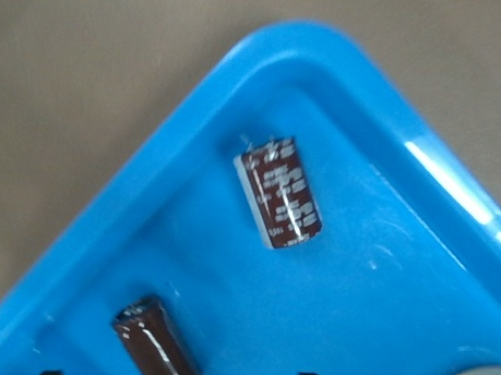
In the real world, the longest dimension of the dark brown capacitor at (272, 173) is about 46 mm.
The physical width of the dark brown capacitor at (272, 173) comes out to 27 mm.
